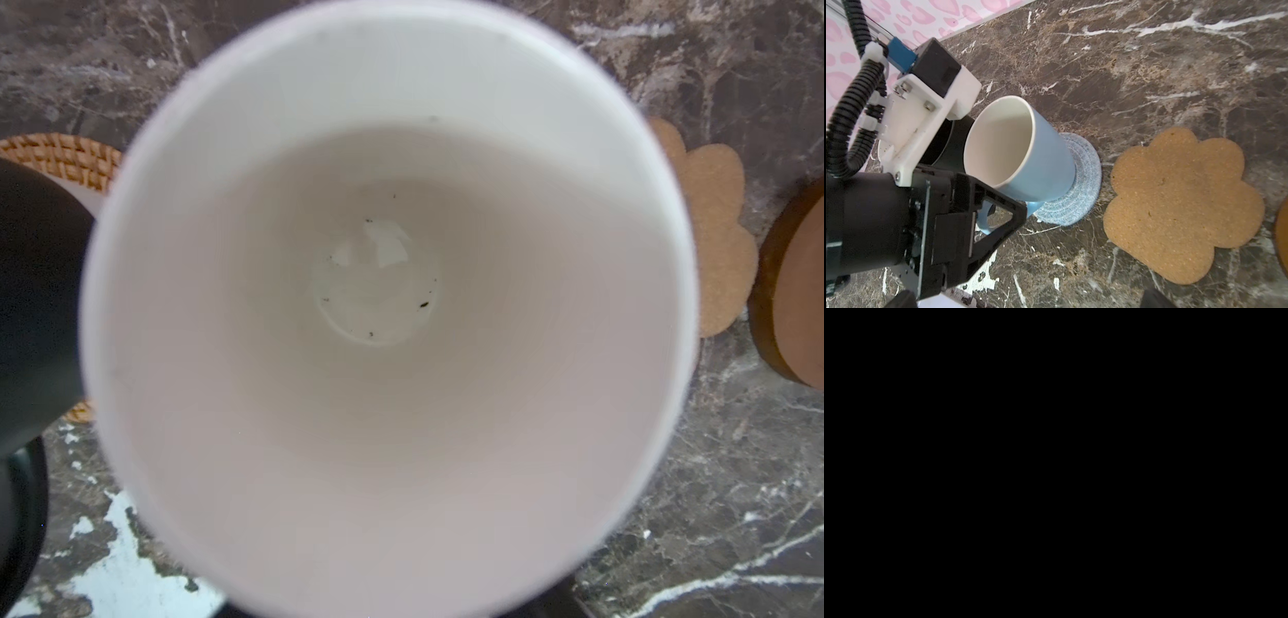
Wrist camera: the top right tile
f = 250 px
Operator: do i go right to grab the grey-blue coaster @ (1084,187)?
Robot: yep
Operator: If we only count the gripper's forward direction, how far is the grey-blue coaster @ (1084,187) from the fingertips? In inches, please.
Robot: 6
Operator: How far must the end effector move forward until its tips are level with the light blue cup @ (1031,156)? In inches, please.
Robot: 4
